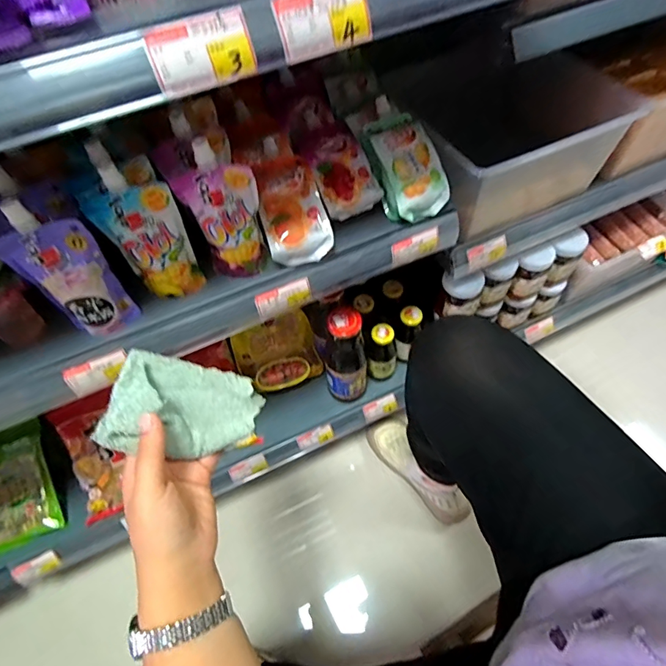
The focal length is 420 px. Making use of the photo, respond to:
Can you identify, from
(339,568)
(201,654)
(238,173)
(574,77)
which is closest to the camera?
(201,654)

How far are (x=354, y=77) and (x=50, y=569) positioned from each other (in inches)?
36.92

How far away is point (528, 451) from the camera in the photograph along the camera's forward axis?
1.512ft

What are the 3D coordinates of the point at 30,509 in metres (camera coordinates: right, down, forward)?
(-0.526, 0.308, 0.733)

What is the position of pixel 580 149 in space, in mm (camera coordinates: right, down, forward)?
(368, -273, 626)

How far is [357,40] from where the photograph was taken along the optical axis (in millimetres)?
327

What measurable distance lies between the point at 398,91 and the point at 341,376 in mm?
505

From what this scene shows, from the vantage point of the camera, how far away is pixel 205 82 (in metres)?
0.30

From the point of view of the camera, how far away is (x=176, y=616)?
11.42 inches

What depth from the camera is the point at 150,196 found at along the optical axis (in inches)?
16.71

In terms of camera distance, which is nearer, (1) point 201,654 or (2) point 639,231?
(1) point 201,654

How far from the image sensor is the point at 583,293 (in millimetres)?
953

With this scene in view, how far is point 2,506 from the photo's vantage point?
0.73 metres

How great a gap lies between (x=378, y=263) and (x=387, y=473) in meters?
0.53

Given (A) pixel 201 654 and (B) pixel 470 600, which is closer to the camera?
(A) pixel 201 654

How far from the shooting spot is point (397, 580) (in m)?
0.85

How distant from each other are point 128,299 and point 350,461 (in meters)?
0.60

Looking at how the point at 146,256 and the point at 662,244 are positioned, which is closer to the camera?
the point at 146,256

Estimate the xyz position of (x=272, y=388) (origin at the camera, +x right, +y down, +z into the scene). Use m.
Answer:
(-0.117, 0.107, 0.816)

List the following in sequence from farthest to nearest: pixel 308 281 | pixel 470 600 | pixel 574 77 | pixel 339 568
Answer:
pixel 339 568, pixel 470 600, pixel 574 77, pixel 308 281

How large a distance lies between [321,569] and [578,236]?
32.39 inches

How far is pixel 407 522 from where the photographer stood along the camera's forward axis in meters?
0.87

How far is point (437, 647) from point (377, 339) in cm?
53.4
